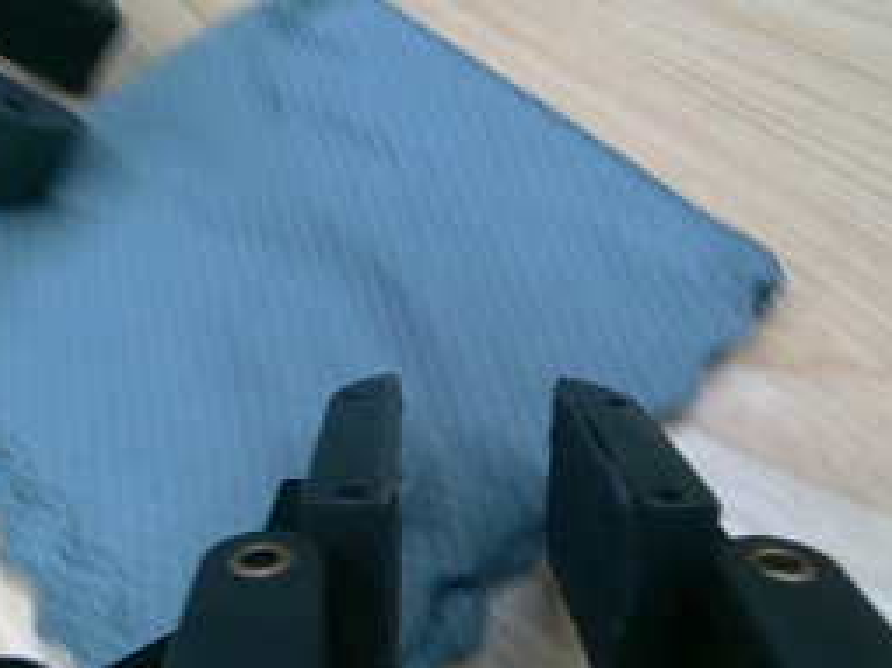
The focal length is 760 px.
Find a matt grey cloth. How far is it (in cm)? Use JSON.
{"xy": [330, 218], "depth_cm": 14.3}
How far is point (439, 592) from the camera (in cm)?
10.6
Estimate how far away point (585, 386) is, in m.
0.091
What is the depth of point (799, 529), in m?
0.109
